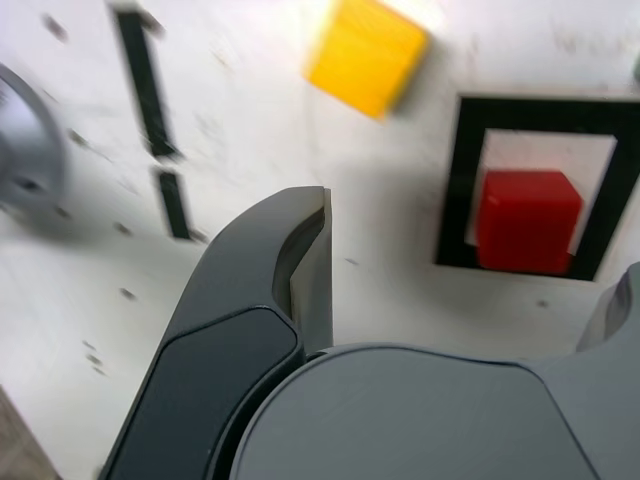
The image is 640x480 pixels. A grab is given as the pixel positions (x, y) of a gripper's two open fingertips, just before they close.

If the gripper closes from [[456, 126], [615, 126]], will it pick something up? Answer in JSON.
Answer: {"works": false, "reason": "misses"}

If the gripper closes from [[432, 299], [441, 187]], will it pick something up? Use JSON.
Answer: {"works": false, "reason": "misses"}

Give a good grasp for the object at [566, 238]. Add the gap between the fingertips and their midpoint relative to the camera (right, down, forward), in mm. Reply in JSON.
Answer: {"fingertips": [[446, 210], [585, 216]], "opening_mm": 71, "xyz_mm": [107, -15, 211]}

